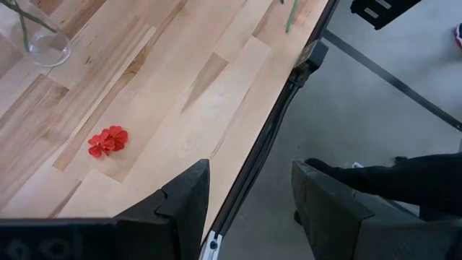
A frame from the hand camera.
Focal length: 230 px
the vase left/right of gripper	left
estimated depth of the stray red bloom at column 108, row 141 (cm)	32
lateral move to align with the stray red bloom at column 108, row 141 (cm; use signs: + is left)	18
Aim at the vase image vertical direction	up
the vase ahead of fingertips along the approach axis (cm)	26
